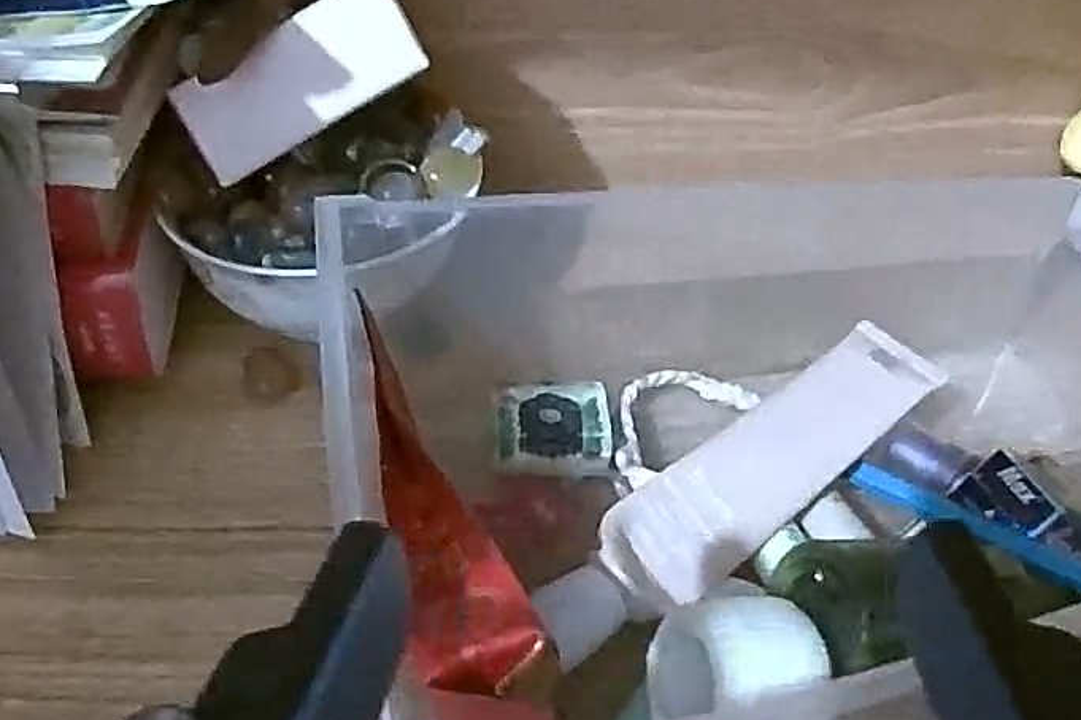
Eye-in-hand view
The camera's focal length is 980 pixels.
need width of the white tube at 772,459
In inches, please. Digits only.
1.3
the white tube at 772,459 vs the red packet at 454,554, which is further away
white tube
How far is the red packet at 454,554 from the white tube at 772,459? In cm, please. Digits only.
10.0
